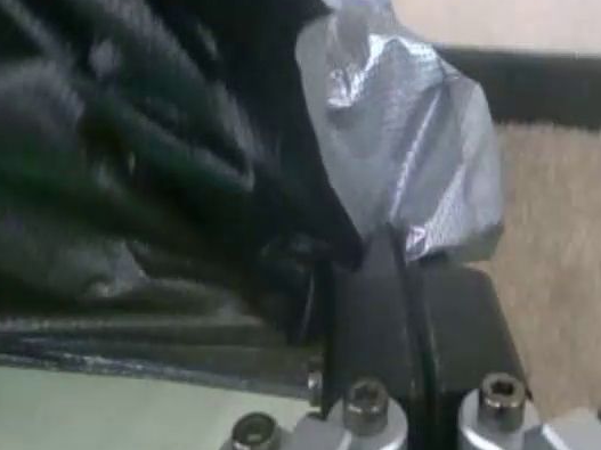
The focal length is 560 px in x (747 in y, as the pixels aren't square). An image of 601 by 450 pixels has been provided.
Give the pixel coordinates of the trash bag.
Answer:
(90, 125)

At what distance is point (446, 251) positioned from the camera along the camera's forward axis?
0.437ft

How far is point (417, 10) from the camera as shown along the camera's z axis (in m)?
0.46

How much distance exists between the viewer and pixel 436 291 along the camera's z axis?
119 millimetres

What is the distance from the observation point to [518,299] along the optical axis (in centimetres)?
40.1
